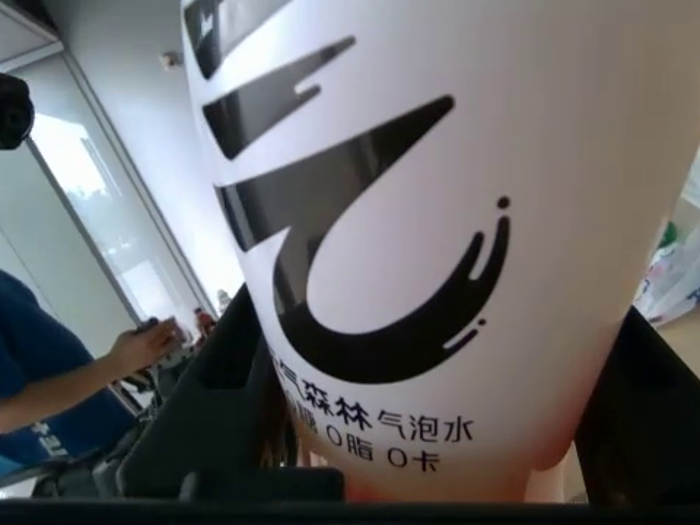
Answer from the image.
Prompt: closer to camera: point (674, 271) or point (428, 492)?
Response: point (428, 492)

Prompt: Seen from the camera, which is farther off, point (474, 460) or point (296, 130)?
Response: point (474, 460)

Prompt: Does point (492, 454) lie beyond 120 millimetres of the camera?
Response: no

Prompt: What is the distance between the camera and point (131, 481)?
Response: 67 millimetres

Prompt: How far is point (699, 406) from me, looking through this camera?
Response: 71 millimetres

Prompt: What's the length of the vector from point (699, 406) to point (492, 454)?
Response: 34 millimetres

